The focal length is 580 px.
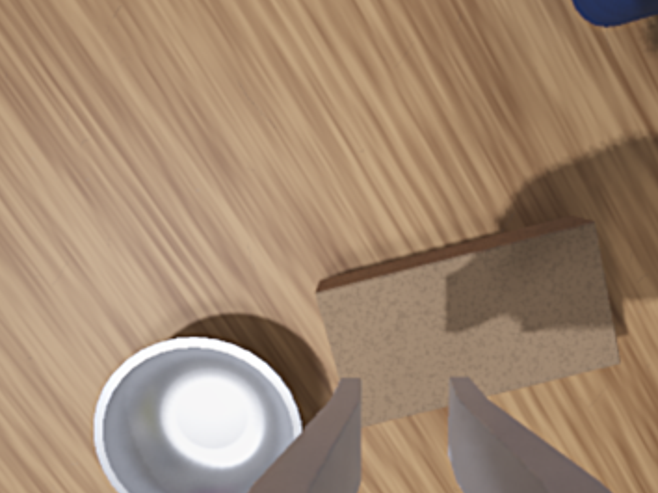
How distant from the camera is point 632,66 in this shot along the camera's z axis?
233 millimetres

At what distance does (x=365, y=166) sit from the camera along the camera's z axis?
9.69 inches

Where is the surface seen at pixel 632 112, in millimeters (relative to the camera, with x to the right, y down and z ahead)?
(126, -56, 236)

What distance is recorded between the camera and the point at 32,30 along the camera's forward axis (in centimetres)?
24.8

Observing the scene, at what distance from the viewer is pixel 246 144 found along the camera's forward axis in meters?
0.248

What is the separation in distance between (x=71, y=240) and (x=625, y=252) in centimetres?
23.8

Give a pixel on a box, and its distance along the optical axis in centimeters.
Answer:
[471,319], 22.5 centimeters

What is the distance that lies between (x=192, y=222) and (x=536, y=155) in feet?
0.486

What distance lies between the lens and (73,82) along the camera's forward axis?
0.249 metres

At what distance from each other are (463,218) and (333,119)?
6.9cm

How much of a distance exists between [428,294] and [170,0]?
15.5 cm

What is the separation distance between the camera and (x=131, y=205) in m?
0.255

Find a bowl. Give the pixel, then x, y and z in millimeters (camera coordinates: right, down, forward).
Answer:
[192,428], at (-61, 82, 264)

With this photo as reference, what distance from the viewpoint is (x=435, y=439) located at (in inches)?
10.29

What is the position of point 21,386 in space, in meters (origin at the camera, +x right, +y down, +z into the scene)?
(-0.137, 0.063, 0.270)

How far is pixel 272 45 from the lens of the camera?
0.242 meters
